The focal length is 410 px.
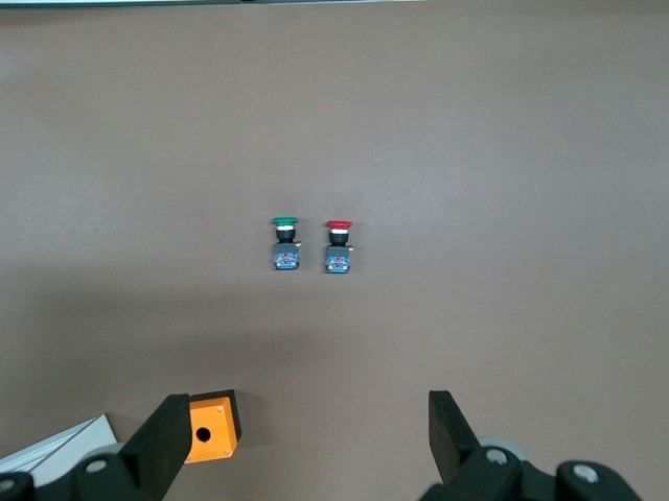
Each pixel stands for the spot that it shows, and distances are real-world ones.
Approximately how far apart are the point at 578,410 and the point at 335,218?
19.47 inches

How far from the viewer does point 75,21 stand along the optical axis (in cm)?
61.3

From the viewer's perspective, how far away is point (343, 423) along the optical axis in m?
0.648

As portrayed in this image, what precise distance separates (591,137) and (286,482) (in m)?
0.727

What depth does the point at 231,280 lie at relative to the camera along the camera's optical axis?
0.636 meters

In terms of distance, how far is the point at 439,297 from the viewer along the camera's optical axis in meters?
0.632

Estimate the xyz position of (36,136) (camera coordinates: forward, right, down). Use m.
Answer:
(0.625, -0.470, -0.181)

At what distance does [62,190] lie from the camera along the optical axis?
2.068 feet

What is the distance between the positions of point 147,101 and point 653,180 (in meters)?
0.788

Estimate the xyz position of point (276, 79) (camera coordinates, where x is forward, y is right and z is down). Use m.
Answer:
(0.614, -0.092, -0.263)

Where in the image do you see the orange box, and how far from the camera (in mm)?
(208, 426), 590 mm

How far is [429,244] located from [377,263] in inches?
3.32

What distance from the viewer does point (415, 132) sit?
0.616 meters

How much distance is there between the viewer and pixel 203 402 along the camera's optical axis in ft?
2.010

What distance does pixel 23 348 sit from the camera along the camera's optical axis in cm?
64.7
